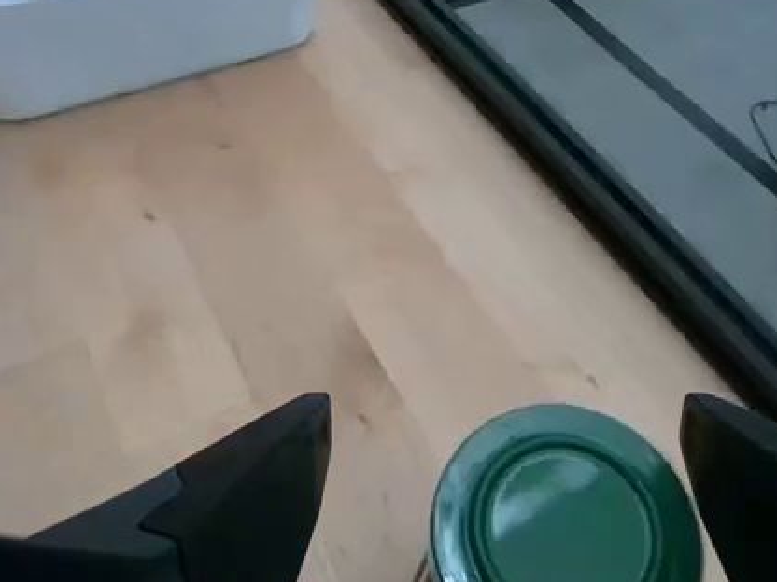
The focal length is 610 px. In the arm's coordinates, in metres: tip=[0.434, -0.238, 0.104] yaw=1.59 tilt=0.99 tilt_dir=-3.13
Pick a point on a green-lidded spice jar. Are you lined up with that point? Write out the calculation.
Green-lidded spice jar: at (565, 530)
Going straight down, the gripper lands at: (508, 415)
Offset right in the picture: about 0.008 m
Offset up in the picture: about -0.021 m
Picture right, in the arm's axes = (cos(yaw), sin(yaw)) = (cos(1.59), sin(1.59)) = (-0.019, 1.000)
Picture up, in the arm's axes = (-sin(yaw), cos(yaw)) = (-1.000, -0.019)
Move = offset right * picture right + offset up * picture up = 0.008 * (-0.019, 1.000) + (-0.021) * (-1.000, -0.019) = (0.021, 0.008) m
Target = tip + move = (0.434, -0.238) + (0.021, 0.008) = (0.455, -0.230) m
Length of the move = sqrt(0.021^2 + 0.008^2) = 0.022 m
Lined up (within 0.02 m)? 0.022 >= 0.02, so no
